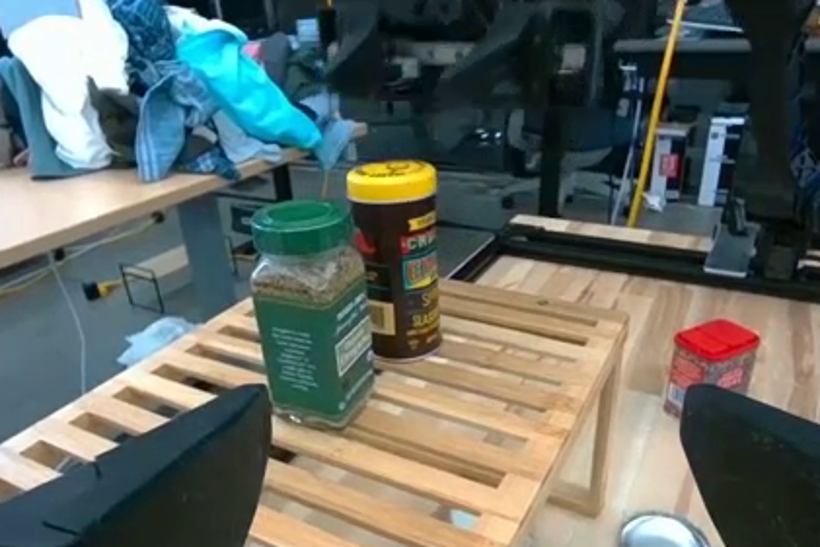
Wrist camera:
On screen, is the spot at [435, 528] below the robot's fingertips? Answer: yes
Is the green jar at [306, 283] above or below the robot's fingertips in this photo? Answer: above
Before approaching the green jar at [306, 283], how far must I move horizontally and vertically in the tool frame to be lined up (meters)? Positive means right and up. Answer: [-0.059, -0.030]
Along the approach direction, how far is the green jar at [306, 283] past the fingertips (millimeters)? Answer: 172
